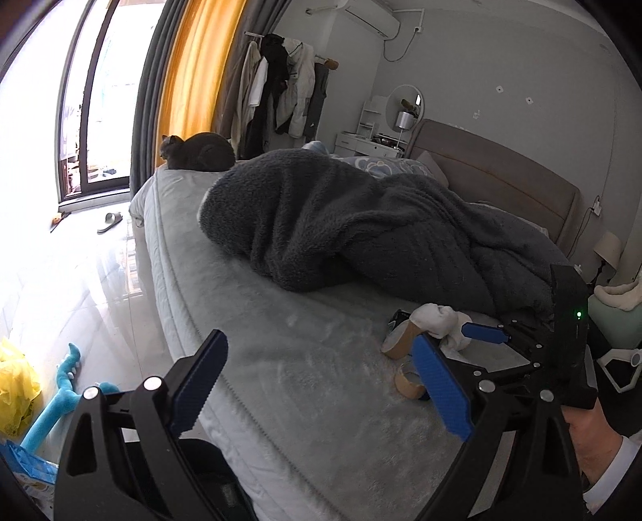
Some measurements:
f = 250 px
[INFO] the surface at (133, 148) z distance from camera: 1.184 m
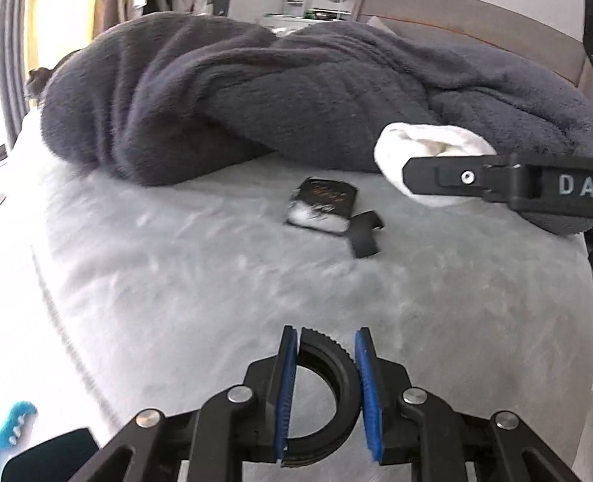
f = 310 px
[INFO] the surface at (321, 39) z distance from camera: 0.418 m
